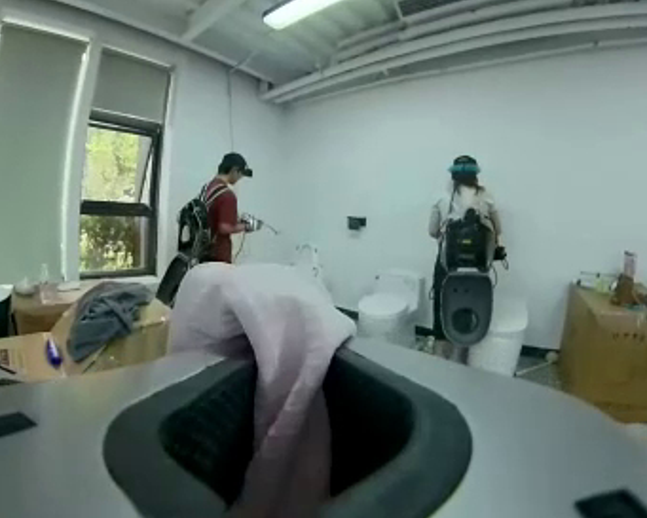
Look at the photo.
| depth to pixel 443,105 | 230.4 cm |
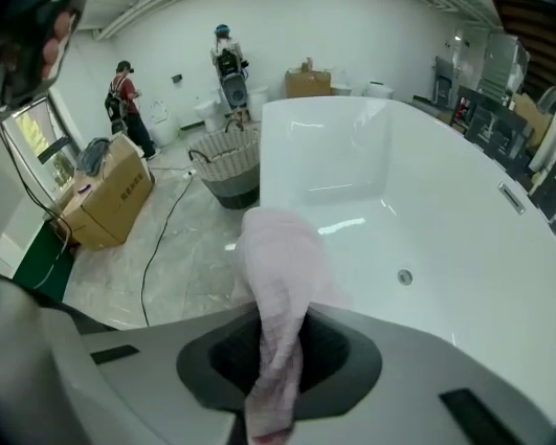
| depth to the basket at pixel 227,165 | 72.3 cm |
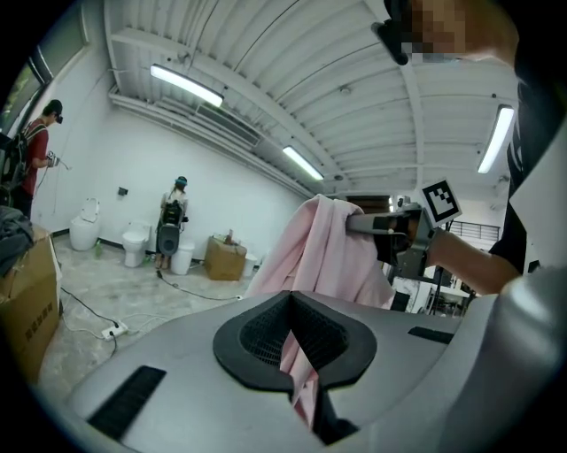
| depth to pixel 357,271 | 19.7 cm |
